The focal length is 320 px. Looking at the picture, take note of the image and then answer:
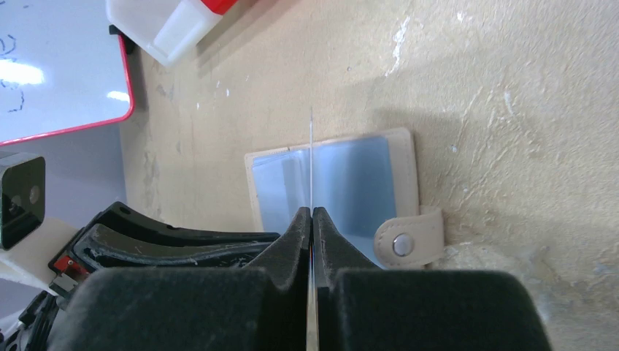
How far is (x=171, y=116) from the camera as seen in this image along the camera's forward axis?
0.420m

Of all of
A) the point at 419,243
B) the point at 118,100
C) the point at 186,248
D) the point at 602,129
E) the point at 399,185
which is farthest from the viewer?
the point at 118,100

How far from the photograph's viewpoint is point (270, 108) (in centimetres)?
25.3

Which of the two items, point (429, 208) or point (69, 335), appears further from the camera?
point (429, 208)

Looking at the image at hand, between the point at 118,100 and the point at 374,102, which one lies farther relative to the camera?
the point at 118,100

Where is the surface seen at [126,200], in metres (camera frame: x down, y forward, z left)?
(0.045, 0.719, 0.432)

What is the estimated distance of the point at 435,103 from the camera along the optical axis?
0.501ft

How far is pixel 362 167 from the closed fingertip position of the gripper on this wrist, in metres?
0.054

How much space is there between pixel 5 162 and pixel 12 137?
0.455 meters

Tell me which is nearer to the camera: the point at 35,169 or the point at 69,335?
the point at 69,335

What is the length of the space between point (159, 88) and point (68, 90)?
163 millimetres

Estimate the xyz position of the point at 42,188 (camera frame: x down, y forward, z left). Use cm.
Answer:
(0.4, 18.3, 16.0)

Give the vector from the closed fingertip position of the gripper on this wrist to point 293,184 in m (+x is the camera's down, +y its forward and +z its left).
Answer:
(-0.012, 0.091, 0.015)

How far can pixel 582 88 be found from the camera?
0.112 metres

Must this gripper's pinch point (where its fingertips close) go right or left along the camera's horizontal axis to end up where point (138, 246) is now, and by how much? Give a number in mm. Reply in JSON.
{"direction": "left", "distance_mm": 102}

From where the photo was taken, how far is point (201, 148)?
359 mm

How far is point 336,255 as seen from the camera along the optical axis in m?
0.088

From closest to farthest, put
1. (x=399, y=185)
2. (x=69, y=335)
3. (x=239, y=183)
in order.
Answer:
(x=69, y=335) < (x=399, y=185) < (x=239, y=183)

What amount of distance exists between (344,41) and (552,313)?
0.170 m

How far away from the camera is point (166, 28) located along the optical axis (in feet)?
0.917

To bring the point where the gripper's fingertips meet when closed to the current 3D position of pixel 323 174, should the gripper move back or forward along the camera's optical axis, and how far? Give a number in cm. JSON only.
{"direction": "forward", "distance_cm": 6.5}

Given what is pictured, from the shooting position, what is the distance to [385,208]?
0.588 feet

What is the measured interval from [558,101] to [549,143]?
0.052 ft

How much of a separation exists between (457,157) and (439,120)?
2.0 cm

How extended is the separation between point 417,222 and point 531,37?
0.282 feet

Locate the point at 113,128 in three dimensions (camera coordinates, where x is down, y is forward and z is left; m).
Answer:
(-0.114, 0.682, 0.439)

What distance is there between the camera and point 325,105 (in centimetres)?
20.7
